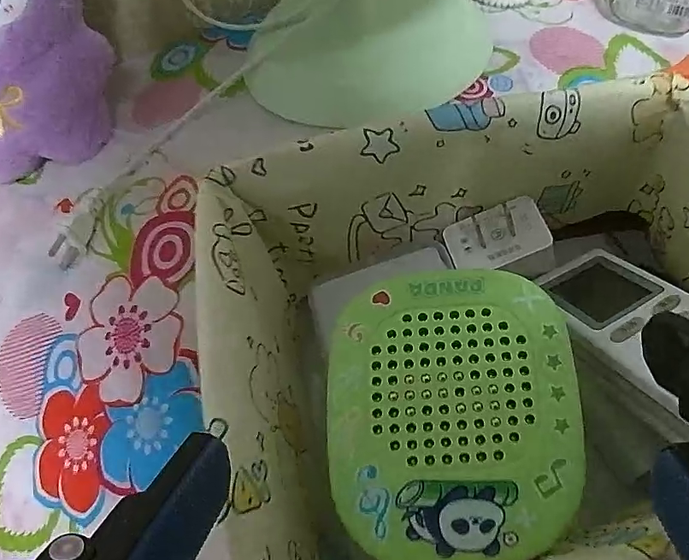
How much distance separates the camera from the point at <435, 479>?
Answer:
134 mm
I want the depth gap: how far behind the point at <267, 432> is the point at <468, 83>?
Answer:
160 mm
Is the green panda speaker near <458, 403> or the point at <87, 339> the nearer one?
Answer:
the green panda speaker near <458, 403>
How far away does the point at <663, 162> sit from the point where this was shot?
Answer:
190 mm
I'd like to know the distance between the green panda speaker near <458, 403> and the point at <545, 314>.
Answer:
38 mm
